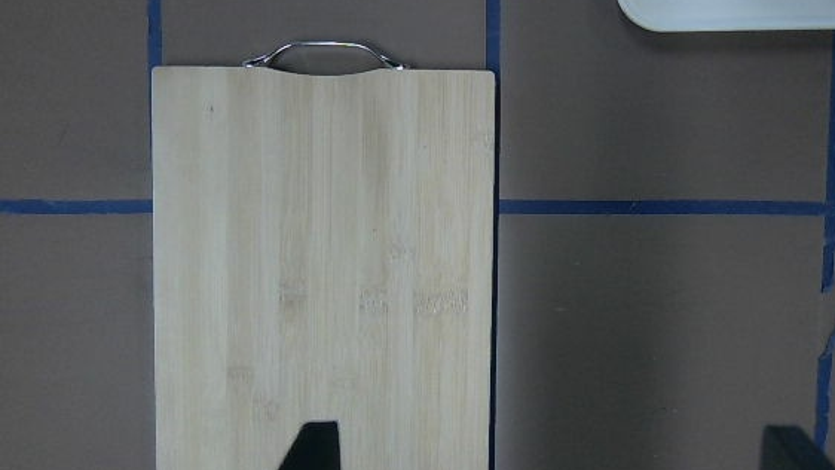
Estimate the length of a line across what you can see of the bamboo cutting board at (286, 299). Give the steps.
Actual span ≈ 24.2 cm
Opposite edges: (154, 298), (490, 303)
Span in pixels = √((490 - 154)² + (303 - 298)²) = 336 px
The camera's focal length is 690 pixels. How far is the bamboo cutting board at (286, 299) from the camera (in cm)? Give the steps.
Depth = focal length × actual span / span in pixels = 690 × 24.2 / 336 = 49.7 cm
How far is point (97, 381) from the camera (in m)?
0.511
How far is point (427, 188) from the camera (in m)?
0.484
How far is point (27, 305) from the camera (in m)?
0.509
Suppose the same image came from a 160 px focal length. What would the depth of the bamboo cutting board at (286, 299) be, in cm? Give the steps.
Depth = focal length × actual span / span in pixels = 160 × 24.2 / 336 = 11.5 cm
